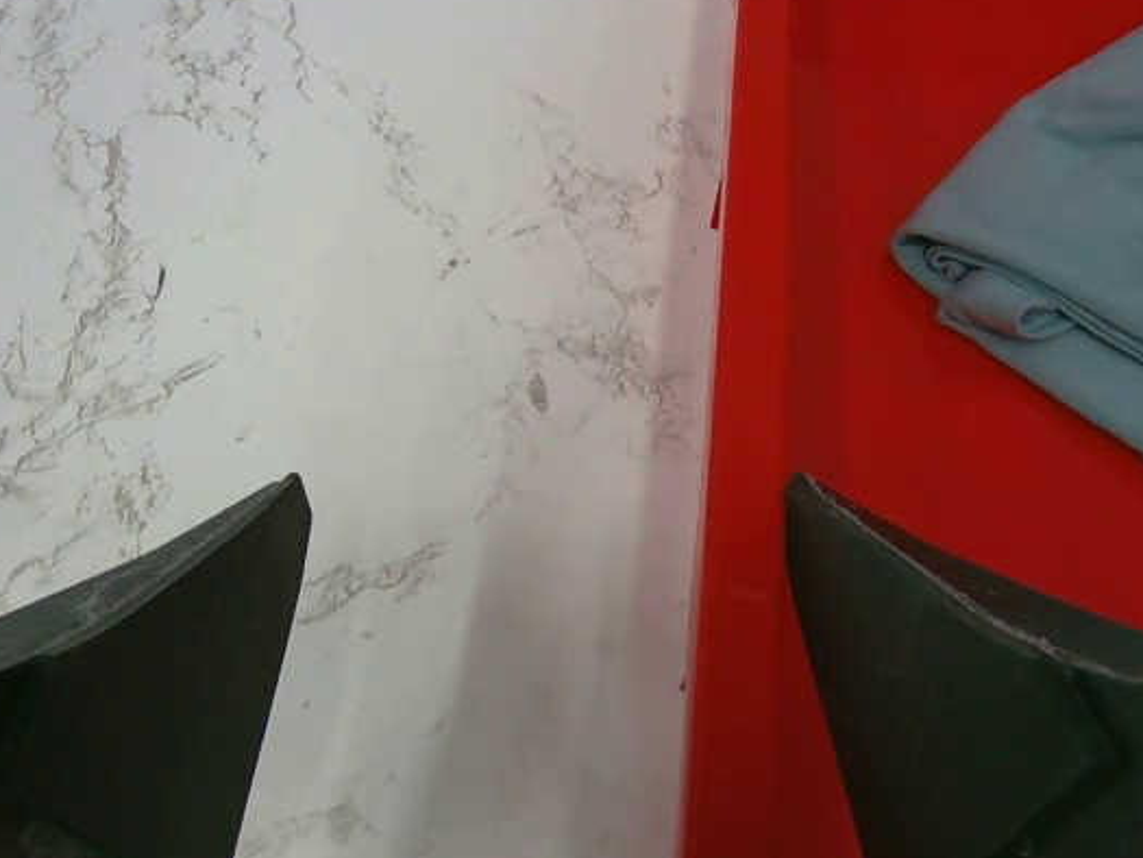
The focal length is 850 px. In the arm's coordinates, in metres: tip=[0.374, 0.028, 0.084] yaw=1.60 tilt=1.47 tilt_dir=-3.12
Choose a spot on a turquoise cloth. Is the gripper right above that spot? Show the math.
Turquoise cloth: pixel (1087, 242)
Where the gripper would land: (535, 643)
Offset right in the picture ≈ 0.163 m
Offset up in the picture ≈ 0.108 m
Picture right, in the arm's axes = (cos(yaw), sin(yaw)) = (cos(1.60), sin(1.60)) = (-0.029, 1.000)
Picture up, in the arm's axes = (-sin(yaw), cos(yaw)) = (-1.000, -0.029)
Move = offset right · picture right + offset up · picture up = 0.163 · (-0.029, 1.000) + 0.108 · (-1.000, -0.029) = (-0.113, 0.160) m
New position = tip + move = (0.374, 0.028) + (-0.113, 0.160) = (0.261, 0.188) m
Length of the move = √((-0.113)² + 0.160²) = 0.196 m
Lined up (within 0.02 m)? 0.196 ≥ 0.02, so no
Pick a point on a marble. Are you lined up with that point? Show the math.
Marble: pixel (268, 168)
Where the gripper would land: (535, 643)
Offset right in the picture ≈ -0.092 m
Offset up in the picture ≈ 0.164 m
Picture right, in the arm's axes = (cos(yaw), sin(yaw)) = (cos(1.60), sin(1.60)) = (-0.029, 1.000)
Picture up, in the arm's axes = (-sin(yaw), cos(yaw)) = (-1.000, -0.029)
Move = offset right · picture right + offset up · picture up = -0.092 · (-0.029, 1.000) + 0.164 · (-1.000, -0.029) = (-0.161, -0.097) m
New position = tip + move = (0.374, 0.028) + (-0.161, -0.097) = (0.213, -0.069) m
Length of the move = √((-0.161)² + (-0.097)²) = 0.188 m
Lined up (within 0.02 m)? 0.188 ≥ 0.02, so no
